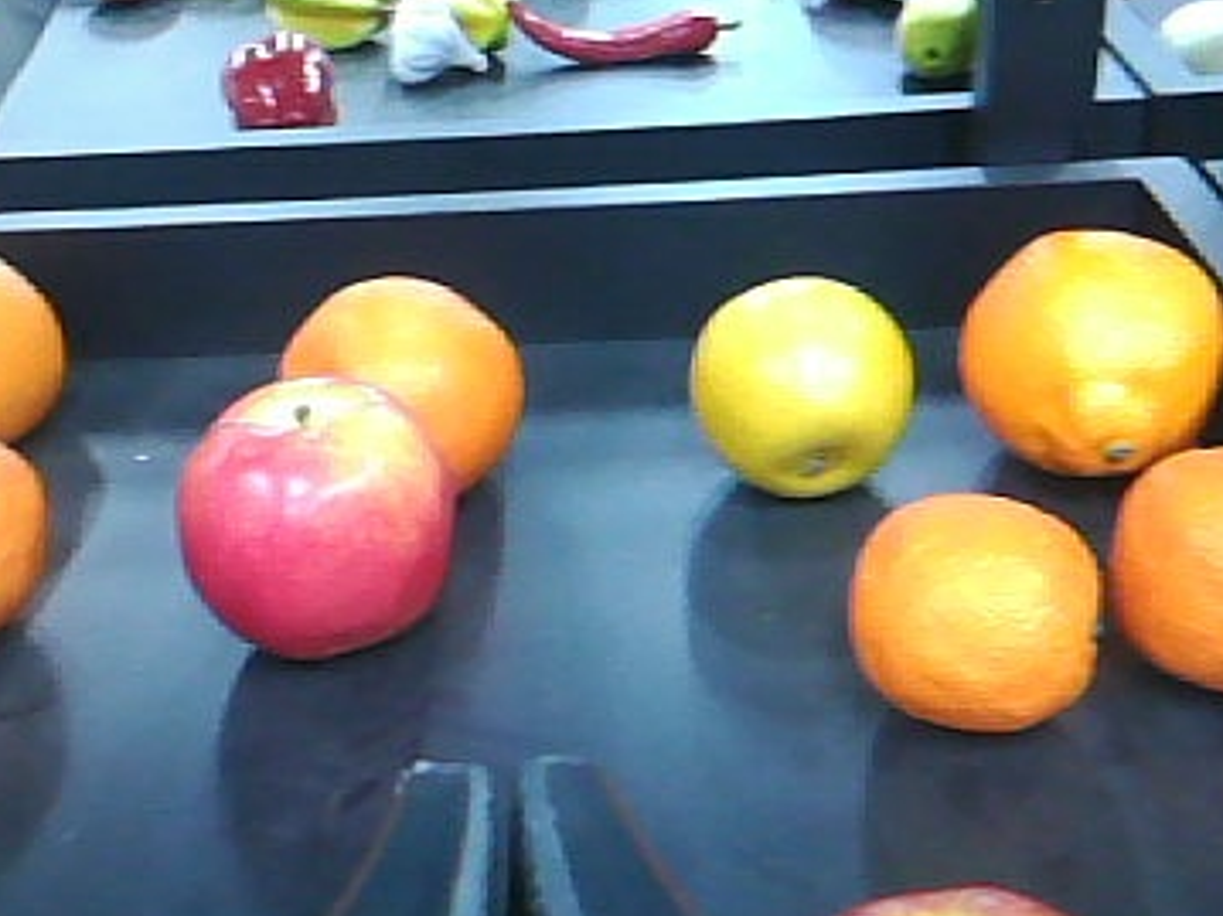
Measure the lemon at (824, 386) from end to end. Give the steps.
True size ≈ 8.3 cm
Edge pixels: (693, 386), (914, 386)
Apparent size = 914 - 693 = 221 px
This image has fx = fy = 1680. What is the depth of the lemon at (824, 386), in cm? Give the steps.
Distance from the camera = focal length · true size / apparent size = 1680 · 8.3 / 221 = 63.1 cm
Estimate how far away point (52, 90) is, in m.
1.252
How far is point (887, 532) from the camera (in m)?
0.524
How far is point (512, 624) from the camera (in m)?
0.606
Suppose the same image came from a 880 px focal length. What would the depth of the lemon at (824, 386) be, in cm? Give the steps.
Distance from the camera = focal length · true size / apparent size = 880 · 8.3 / 221 = 33.0 cm
